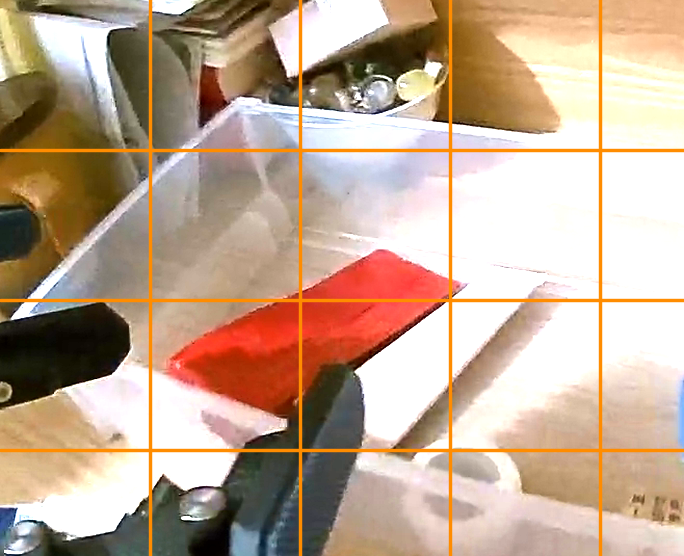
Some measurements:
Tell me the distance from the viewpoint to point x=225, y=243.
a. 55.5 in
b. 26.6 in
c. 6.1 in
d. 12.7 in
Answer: d. 12.7 in
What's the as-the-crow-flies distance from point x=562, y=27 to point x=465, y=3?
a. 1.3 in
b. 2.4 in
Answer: b. 2.4 in
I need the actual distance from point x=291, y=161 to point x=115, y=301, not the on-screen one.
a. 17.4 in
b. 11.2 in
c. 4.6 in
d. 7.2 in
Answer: c. 4.6 in
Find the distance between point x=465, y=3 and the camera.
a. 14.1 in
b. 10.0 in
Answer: a. 14.1 in
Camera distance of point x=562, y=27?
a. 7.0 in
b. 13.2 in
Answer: b. 13.2 in
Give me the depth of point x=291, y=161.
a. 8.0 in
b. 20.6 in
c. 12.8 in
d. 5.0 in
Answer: c. 12.8 in
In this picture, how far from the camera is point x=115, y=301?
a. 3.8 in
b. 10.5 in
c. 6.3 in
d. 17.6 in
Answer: b. 10.5 in
